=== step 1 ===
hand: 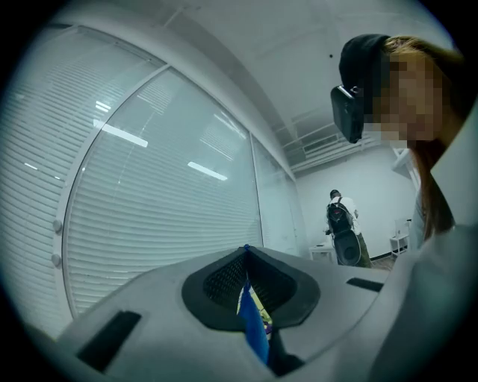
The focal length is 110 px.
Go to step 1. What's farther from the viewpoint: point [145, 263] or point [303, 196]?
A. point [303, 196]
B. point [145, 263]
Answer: A.
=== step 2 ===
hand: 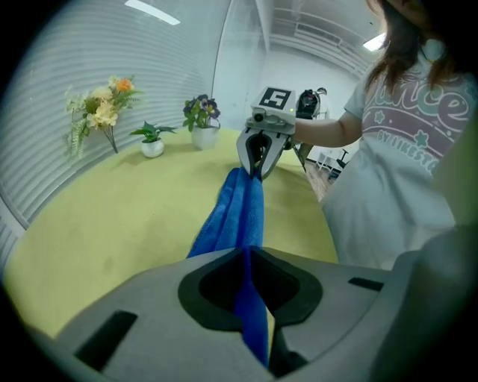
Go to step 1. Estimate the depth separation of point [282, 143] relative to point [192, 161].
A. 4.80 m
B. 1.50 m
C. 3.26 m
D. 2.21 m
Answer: D.
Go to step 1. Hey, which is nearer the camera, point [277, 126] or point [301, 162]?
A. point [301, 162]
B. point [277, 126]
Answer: B.
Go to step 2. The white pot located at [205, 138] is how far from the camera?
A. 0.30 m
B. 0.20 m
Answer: A.
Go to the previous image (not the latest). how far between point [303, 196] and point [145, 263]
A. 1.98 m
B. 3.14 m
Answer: B.
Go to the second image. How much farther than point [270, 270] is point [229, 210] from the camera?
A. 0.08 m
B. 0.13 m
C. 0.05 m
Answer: A.
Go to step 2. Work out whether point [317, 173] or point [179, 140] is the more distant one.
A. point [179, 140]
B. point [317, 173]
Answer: B.
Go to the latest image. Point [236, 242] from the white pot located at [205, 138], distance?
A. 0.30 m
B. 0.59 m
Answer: A.
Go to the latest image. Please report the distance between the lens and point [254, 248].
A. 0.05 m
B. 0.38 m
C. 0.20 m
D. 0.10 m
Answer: D.
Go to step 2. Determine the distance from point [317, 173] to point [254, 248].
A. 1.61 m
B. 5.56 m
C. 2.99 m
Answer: C.
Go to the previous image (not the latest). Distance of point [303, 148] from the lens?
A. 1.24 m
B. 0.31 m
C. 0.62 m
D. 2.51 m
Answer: D.
